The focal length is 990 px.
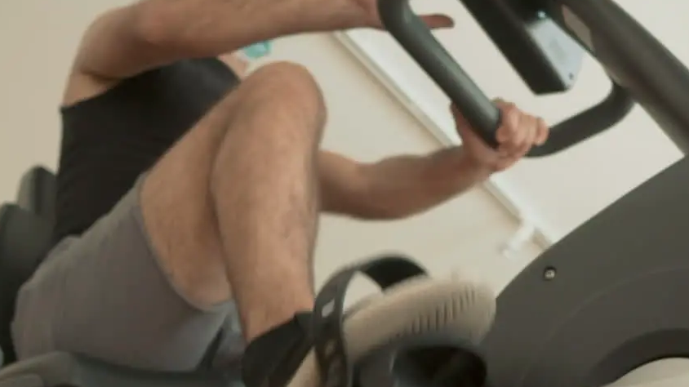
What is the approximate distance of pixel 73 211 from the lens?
1258mm

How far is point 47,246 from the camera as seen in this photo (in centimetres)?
123

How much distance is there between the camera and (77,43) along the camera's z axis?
2068 mm

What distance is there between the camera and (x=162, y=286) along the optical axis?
1.00 meters

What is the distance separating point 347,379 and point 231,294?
1.31ft

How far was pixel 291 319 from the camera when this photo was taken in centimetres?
79

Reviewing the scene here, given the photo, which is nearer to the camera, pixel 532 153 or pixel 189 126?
pixel 532 153

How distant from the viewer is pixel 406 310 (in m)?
0.66

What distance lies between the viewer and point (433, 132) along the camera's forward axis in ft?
6.89

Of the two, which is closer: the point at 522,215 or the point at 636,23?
the point at 636,23

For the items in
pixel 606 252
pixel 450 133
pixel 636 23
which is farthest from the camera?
pixel 450 133

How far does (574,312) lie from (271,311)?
255 millimetres

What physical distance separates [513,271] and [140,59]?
1.40m

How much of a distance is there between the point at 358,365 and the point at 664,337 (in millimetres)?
203

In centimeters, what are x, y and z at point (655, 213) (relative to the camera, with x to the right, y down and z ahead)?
(22, 1, 70)

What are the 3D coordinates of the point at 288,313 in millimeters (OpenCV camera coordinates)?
(-46, 97, 809)

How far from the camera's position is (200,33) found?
1141 mm

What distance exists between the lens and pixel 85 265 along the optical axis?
3.48 ft

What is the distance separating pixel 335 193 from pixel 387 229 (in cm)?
78

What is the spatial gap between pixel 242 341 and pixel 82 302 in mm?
183

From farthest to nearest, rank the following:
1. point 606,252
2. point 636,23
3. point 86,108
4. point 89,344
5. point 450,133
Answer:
point 450,133 > point 86,108 > point 89,344 > point 636,23 > point 606,252

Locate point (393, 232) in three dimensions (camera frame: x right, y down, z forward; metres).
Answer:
(0.12, 0.09, 2.36)

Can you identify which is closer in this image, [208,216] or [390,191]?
[208,216]
